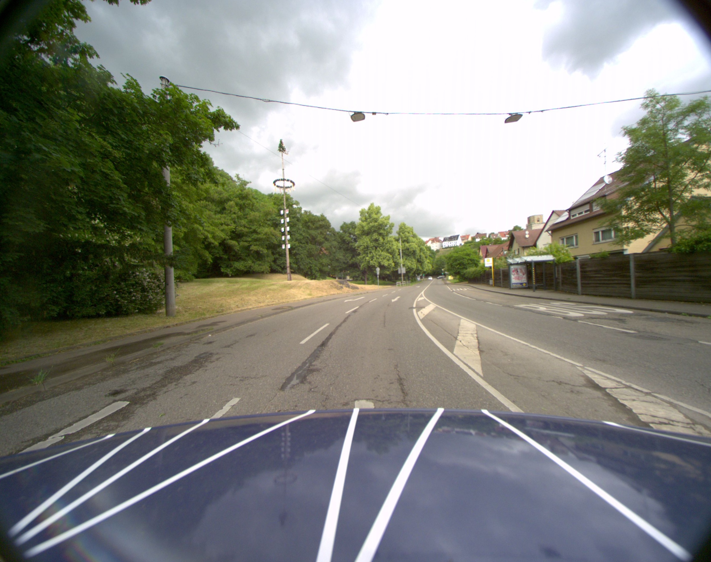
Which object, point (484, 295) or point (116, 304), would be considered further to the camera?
point (484, 295)

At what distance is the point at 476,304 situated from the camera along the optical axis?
15272mm

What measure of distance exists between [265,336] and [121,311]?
21.0ft

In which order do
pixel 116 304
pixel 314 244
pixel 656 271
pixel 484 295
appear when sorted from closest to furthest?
pixel 116 304 → pixel 656 271 → pixel 484 295 → pixel 314 244

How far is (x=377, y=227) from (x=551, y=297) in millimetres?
31599

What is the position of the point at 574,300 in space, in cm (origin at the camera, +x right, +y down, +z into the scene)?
(1132, 87, 1297)

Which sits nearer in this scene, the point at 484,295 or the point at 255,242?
the point at 484,295

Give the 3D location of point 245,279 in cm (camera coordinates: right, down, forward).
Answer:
(-1502, -52, 3359)

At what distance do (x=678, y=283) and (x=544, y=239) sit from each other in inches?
1494

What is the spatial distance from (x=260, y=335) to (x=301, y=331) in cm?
132

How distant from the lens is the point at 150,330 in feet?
27.9

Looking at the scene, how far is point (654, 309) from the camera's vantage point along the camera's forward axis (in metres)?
9.20

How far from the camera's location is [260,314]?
1238 cm

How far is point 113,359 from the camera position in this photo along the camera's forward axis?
5.06 m

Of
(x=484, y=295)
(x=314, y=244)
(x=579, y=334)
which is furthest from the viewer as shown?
(x=314, y=244)

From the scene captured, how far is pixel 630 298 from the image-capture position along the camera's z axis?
11.5 m

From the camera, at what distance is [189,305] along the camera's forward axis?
13.7m

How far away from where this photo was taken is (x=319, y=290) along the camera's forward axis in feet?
84.2

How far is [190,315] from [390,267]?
36.0 metres

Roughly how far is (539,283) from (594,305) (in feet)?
36.8

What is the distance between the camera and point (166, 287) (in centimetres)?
998

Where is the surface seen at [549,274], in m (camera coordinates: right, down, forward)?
(15.07, -0.73, 19.51)

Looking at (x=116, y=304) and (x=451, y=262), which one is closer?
(x=116, y=304)
